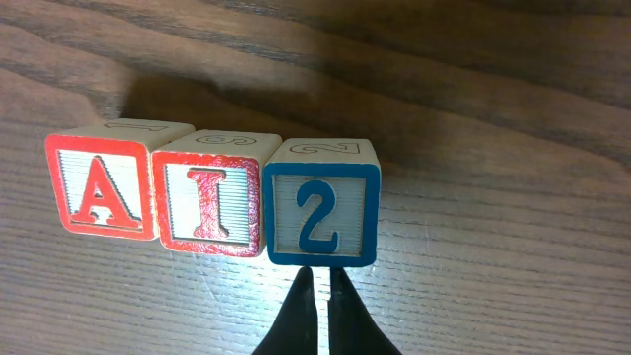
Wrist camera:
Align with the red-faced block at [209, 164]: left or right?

I'm going with left.

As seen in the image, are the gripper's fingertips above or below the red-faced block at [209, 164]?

The gripper's fingertips appear below the red-faced block at [209, 164] in the image.

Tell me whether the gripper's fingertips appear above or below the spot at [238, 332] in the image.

In the image, the gripper's fingertips are above the spot at [238, 332].

